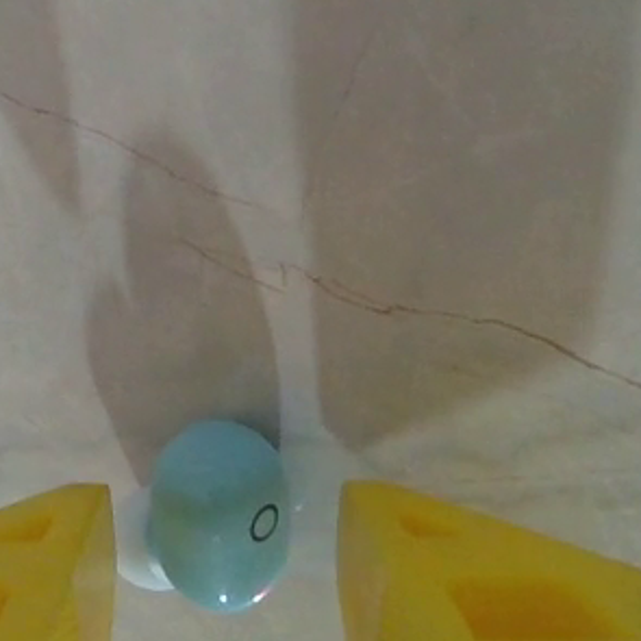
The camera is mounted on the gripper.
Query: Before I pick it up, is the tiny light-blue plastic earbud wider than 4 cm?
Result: No
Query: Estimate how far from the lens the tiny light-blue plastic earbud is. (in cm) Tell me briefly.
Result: The estimated depth of the tiny light-blue plastic earbud from the camera is 9.0 cm.
